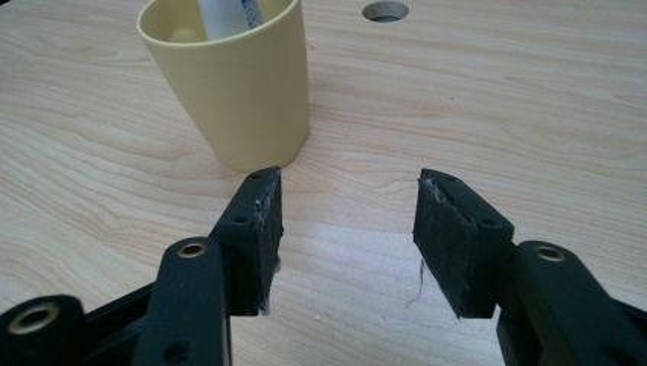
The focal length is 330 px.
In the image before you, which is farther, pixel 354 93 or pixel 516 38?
pixel 516 38

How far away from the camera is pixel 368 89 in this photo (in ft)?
0.907

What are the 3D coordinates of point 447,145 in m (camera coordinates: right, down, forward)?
(0.087, -0.026, 0.230)

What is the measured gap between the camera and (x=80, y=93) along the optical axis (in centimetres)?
31.8

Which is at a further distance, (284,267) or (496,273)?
(284,267)

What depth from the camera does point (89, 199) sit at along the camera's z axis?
233 mm

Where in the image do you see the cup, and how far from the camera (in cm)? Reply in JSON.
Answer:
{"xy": [235, 84], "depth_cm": 16.5}

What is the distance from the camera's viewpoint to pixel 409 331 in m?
0.160

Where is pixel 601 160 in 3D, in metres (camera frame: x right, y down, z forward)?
(0.177, -0.014, 0.209)

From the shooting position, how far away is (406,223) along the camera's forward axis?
0.196m

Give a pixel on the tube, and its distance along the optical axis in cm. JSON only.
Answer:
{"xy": [228, 16], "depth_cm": 15.0}

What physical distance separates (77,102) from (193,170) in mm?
167

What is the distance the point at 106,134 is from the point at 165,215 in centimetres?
11.5

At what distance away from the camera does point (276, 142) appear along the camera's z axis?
210 millimetres

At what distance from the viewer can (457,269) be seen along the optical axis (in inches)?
3.18

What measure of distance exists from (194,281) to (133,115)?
0.914 feet

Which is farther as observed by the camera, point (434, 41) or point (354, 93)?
point (434, 41)

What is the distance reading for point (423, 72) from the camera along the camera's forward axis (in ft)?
0.931

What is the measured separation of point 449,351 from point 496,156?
0.426 feet
